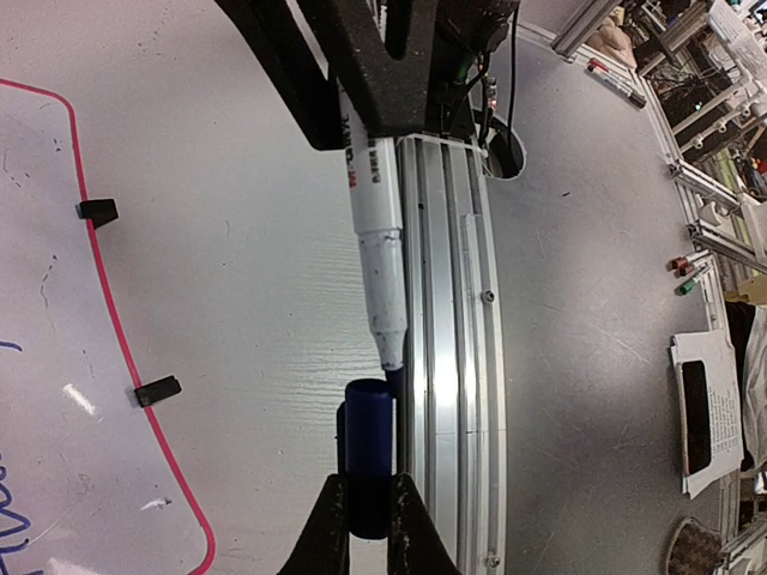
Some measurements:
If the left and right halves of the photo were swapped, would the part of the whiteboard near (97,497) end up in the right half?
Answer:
yes
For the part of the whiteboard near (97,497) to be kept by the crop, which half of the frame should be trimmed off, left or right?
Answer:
right
